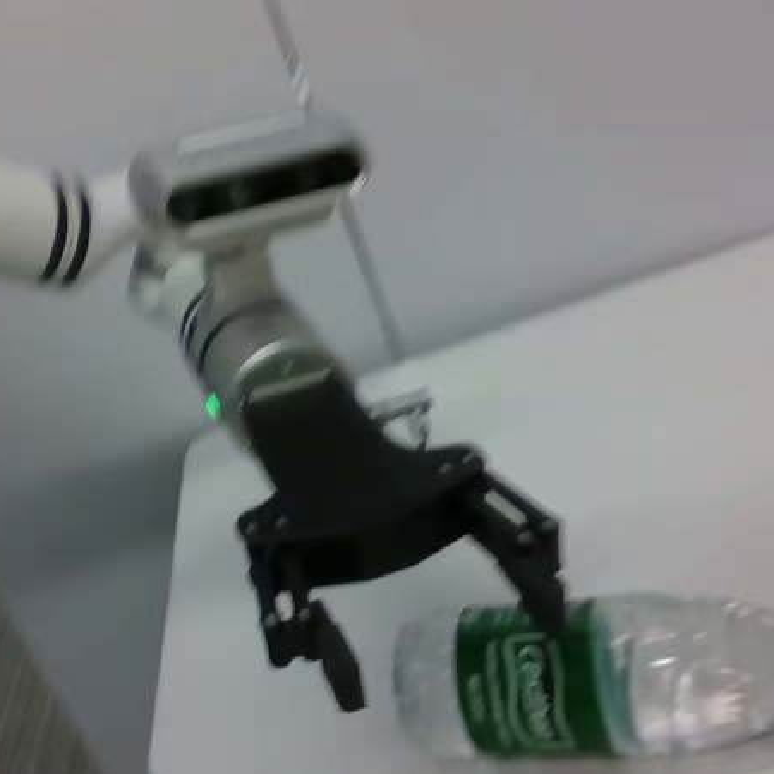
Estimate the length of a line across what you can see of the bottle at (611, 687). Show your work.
Physical size ≈ 5.8 cm
Edges: (609, 597), (613, 756)
Apparent size = √((613 - 609)² + (756 - 597)²) = 159 px
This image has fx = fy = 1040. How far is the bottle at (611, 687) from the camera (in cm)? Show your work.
Distance = focal length × physical size / apparent size = 1040 × 5.8 / 159 = 37.9 cm
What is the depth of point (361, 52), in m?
0.772
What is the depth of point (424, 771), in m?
0.435
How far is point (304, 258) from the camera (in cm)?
83.9
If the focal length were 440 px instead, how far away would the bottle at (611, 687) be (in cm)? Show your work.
Distance = focal length × physical size / apparent size = 440 × 5.8 / 159 = 16.1 cm
